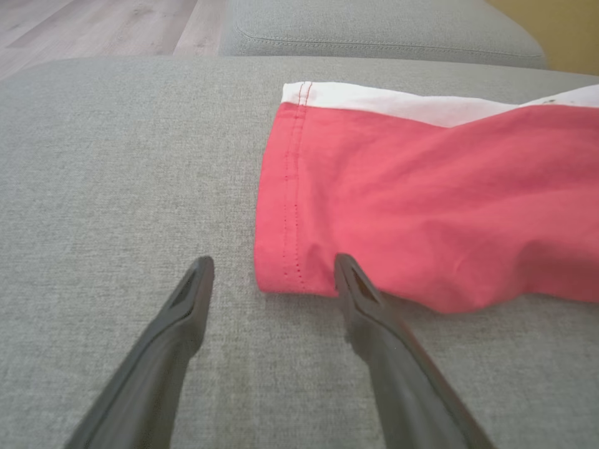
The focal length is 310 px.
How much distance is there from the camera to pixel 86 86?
235mm

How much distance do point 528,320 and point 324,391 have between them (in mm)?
90

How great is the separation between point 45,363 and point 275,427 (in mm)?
86

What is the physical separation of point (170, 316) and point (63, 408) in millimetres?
63

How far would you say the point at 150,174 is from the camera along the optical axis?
6.39 inches

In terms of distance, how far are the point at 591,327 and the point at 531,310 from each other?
0.081 feet

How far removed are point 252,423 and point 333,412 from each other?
1.07 inches

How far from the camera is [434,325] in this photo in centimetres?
12.2

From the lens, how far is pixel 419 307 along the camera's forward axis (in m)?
0.126

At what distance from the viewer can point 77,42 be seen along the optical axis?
47.55 inches

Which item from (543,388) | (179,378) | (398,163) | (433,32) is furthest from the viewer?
(433,32)

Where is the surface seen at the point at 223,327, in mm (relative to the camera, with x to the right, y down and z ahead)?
(-29, 39, 113)

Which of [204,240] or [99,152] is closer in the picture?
[204,240]

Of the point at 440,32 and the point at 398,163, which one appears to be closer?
the point at 398,163

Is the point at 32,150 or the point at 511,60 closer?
the point at 32,150

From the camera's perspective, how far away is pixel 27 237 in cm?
13.0

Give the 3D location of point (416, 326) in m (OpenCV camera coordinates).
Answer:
(0.045, 0.040, 0.121)

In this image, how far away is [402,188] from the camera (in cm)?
15.7

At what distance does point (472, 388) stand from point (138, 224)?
154 millimetres

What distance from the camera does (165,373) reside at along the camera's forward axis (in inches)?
2.48

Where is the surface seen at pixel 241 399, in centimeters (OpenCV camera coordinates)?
(-2.0, 5.9, 9.9)

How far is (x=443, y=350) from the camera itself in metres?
0.116

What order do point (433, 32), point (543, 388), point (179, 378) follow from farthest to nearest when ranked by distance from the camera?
1. point (433, 32)
2. point (543, 388)
3. point (179, 378)
